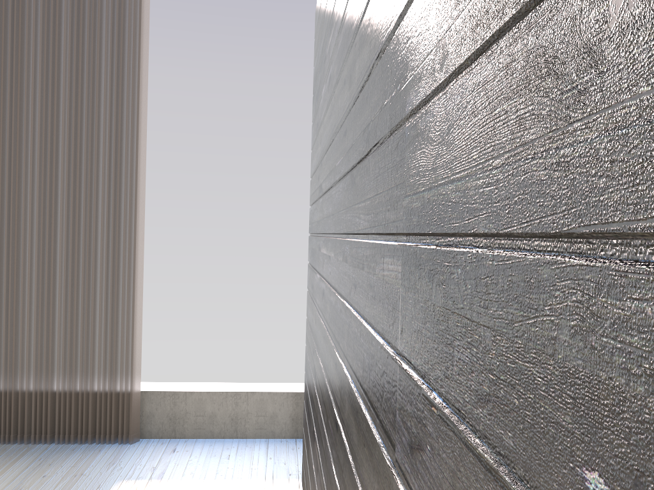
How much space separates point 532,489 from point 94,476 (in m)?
2.74

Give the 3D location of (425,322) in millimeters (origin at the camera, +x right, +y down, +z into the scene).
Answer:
(87, 69, 504)

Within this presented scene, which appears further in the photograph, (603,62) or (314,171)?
(314,171)

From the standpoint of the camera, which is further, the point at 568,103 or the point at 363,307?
the point at 363,307

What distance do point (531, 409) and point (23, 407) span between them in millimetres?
3246

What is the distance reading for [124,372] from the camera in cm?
300

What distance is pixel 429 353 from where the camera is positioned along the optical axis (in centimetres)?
49

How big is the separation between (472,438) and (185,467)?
263 centimetres

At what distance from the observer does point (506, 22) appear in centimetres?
34

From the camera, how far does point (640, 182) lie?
0.21 meters

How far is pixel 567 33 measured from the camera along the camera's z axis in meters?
0.26

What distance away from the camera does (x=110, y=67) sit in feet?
9.65

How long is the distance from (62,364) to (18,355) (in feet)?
0.76

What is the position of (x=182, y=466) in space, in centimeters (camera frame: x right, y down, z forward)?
(-69, 107, 273)

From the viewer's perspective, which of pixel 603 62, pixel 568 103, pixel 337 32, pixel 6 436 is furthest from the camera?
pixel 6 436

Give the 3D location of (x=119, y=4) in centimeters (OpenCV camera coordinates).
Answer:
(-108, -125, 294)

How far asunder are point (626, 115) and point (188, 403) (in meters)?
3.14

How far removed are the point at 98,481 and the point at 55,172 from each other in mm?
1536

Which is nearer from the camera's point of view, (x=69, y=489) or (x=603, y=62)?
(x=603, y=62)

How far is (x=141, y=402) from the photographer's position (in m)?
3.07

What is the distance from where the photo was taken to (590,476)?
0.77 feet

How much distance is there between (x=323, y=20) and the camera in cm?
201

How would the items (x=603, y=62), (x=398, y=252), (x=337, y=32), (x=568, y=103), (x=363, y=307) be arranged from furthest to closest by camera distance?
1. (x=337, y=32)
2. (x=363, y=307)
3. (x=398, y=252)
4. (x=568, y=103)
5. (x=603, y=62)
